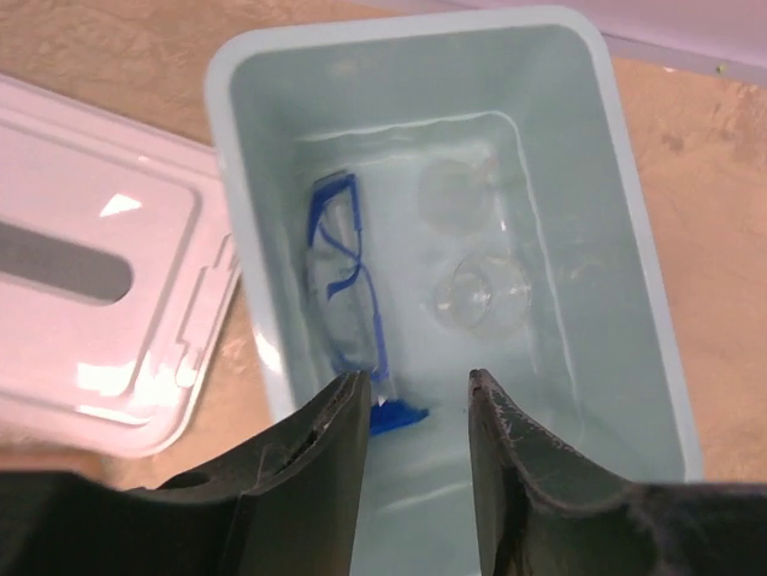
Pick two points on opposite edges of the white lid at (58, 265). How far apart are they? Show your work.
Real size ~ 21.2 cm
Edge pixels: (22, 427), (94, 108)
Size in the image = sqrt((94 - 22)**2 + (427 - 108)**2) = 327 px
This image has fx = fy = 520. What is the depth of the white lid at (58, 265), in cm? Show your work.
Depth = focal length * real size / size in the image = 520 * 21.2 / 327 = 33.7 cm
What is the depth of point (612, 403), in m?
0.338
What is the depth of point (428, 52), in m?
0.281
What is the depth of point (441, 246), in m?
0.404
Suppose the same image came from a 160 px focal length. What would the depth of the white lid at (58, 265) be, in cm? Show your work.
Depth = focal length * real size / size in the image = 160 * 21.2 / 327 = 10.4 cm
